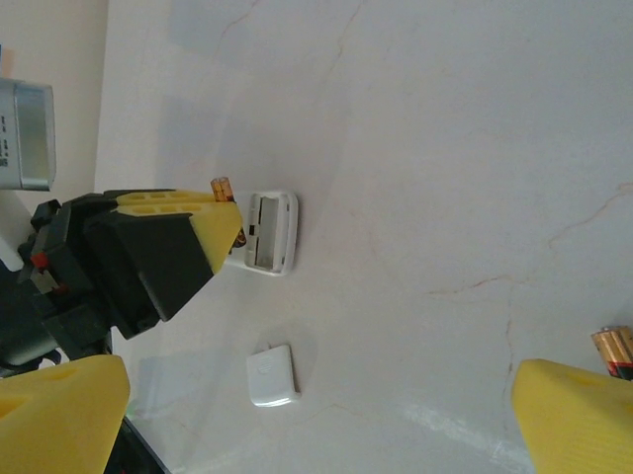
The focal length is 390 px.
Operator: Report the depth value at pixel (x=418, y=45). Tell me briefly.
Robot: About 0.189 m from the camera.
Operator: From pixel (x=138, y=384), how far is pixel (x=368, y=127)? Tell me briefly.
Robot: I get 0.400 m.
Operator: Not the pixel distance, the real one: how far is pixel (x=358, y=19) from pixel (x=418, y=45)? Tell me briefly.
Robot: Roughly 0.051 m.
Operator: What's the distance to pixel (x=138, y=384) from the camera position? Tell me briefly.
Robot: Looks like 0.443 m.
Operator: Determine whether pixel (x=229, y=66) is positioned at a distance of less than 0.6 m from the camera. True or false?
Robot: True
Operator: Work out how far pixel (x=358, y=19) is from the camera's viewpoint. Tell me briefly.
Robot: Around 0.220 m.
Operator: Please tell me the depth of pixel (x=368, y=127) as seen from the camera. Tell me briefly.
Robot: Somewhere near 0.210 m.
